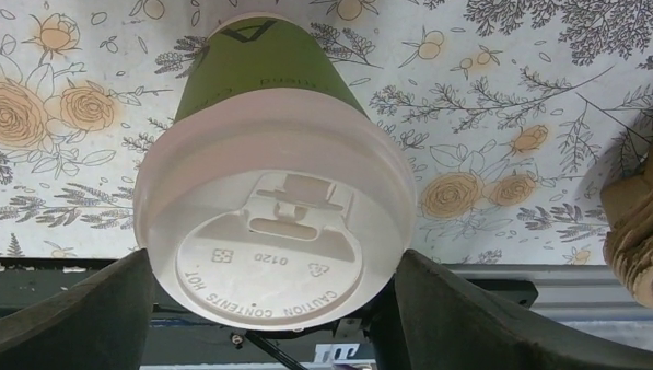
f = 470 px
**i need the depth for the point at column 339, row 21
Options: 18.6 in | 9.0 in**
9.0 in

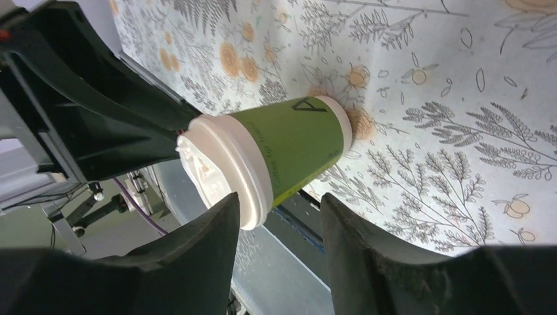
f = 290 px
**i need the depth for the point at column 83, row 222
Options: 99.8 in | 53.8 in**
53.8 in

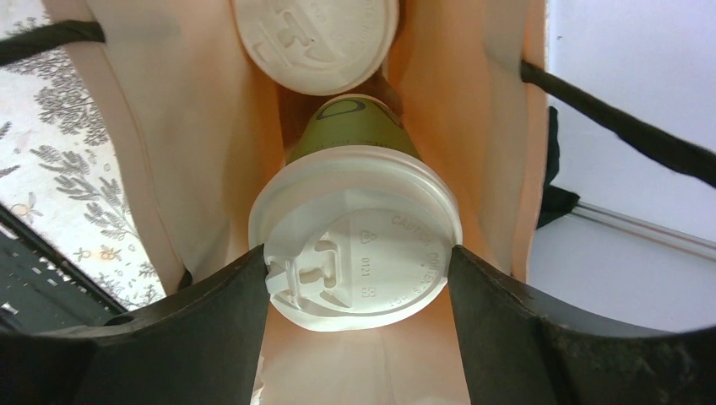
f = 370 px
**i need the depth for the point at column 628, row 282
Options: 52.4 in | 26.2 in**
26.2 in

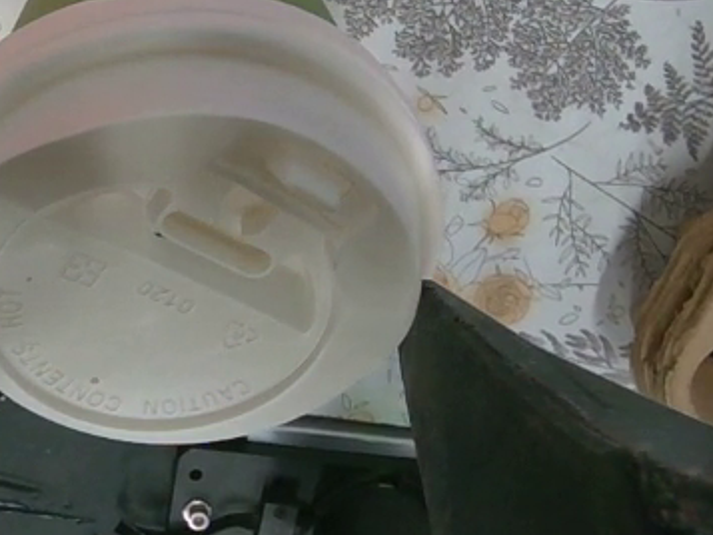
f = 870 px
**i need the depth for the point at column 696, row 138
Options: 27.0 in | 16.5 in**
16.5 in

